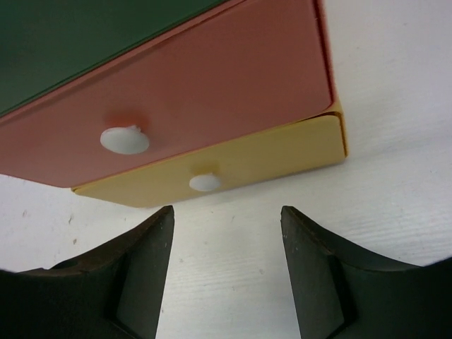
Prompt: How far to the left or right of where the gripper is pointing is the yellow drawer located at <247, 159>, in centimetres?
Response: Centering the tool tip on the yellow drawer located at <247, 159> calls for a sideways translation of 1.4 cm right.

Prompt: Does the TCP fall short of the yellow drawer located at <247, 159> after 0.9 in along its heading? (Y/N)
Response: Y.

